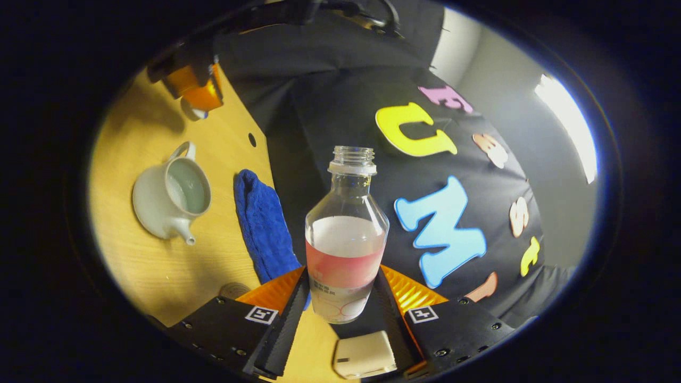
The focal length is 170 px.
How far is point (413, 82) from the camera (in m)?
0.804
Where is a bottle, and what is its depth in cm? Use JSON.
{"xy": [346, 221], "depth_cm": 9.9}
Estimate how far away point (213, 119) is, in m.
0.294
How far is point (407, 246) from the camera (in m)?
0.473
